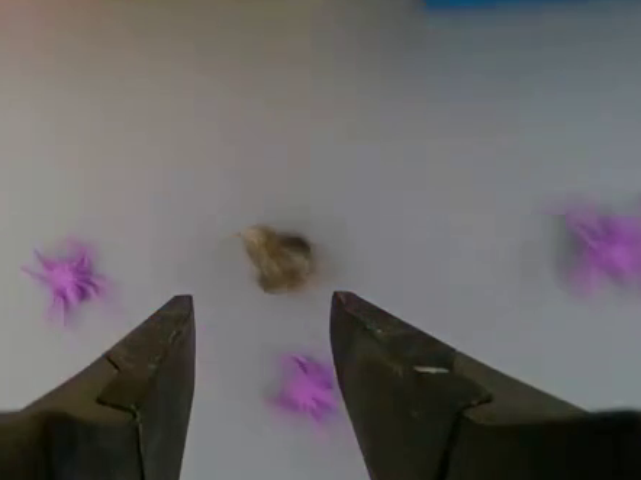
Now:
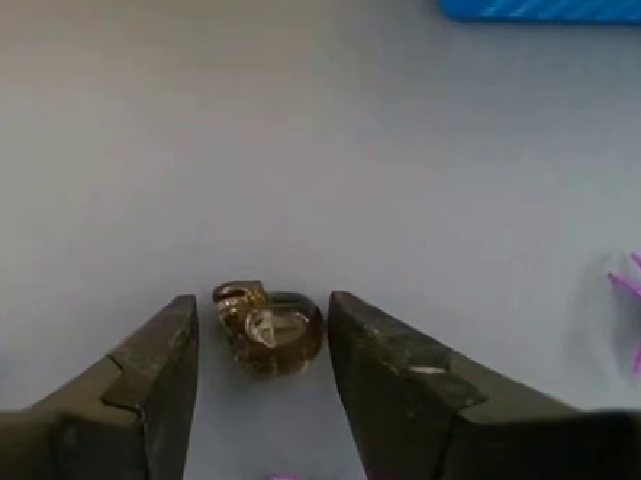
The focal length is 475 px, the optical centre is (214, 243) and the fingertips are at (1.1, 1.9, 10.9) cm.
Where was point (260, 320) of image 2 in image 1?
[268, 253]
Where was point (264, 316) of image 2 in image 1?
[271, 251]
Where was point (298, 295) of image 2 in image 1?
[300, 236]
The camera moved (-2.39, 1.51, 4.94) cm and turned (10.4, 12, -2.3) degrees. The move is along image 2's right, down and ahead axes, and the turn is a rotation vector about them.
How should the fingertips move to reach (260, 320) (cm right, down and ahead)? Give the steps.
In image 1: (268, 253)
Lens distortion: small
With the camera's turn undone = (268, 253) rotated by (-10.4, -12, 2.3) degrees = (166, 341)
Shift in x = 166 − 260 = -94 px
Pixels from centre = 166 − 214 = -48 px
Depth = (focal length × move right − pixels from centre × move ahead) / shift = (475 × (-2.39) − (-48) × 4.94) / (-94) = (-1135.25 − (-237.12)) / (-94) = -898.13 / (-94) = 9.6 cm
Right of the camera = (x − centre x) × depth / focal length = (260 − 214) × 9.6 / 475 = 0.9 cm
Down from the camera = (y − centre y) × depth / focal length = (320 − 243) × 9.6 / 475 = 1.6 cm
Offset = (right, down, depth) − fingertips = (0.9, 1.6, 9.6) − (1.1, 1.9, 10.9) = (-0.2, -0.3, -1.3) cm
Between the fingers? yes
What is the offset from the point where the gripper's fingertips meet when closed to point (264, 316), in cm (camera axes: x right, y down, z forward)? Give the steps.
In image 1: (271, 251)
Lens distortion: small
With the camera's turn undone = (271, 251) rotated by (-10.4, -12, 2.3) degrees = (169, 339)
Shift in x = 169 − 264 = -95 px
Pixels from centre = 169 − 214 = -45 px
Depth = (focal length × move right − pixels from centre × move ahead) / shift = (475 × (-2.39) − (-45) × 4.94) / (-95) = (-1135.25 − (-222.3)) / (-95) = -912.95 / (-95) = 9.6 cm
Right of the camera = (x − centre x) × depth / focal length = (264 − 214) × 9.6 / 475 = 1.0 cm
Down from the camera = (y − centre y) × depth / focal length = (316 − 243) × 9.6 / 475 = 1.5 cm
Offset = (right, down, depth) − fingertips = (1.0, 1.5, 9.6) − (1.1, 1.9, 10.9) = (-0.1, -0.4, -1.3) cm
Between the fingers? yes
